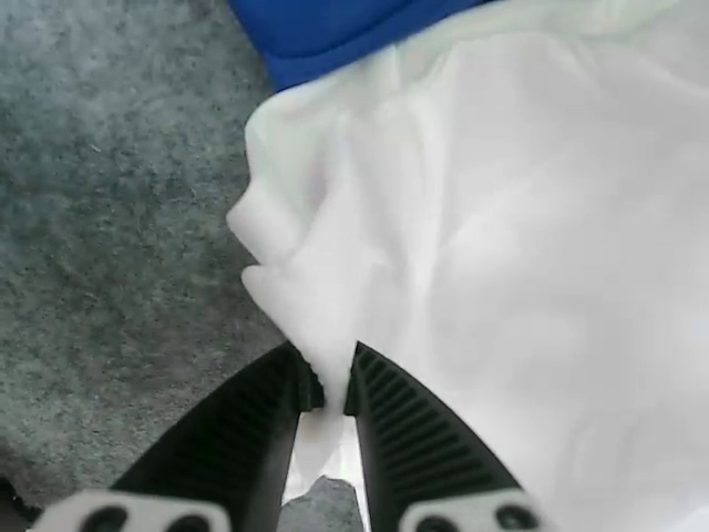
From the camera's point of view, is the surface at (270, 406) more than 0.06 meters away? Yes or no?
Yes
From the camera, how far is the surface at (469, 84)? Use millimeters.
125 millimeters
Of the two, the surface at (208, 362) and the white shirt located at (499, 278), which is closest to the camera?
The white shirt located at (499, 278)
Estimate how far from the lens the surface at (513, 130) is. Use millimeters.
132 millimeters
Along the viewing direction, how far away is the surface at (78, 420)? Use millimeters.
200 millimeters
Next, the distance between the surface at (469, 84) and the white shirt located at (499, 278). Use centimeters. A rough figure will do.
6 centimeters
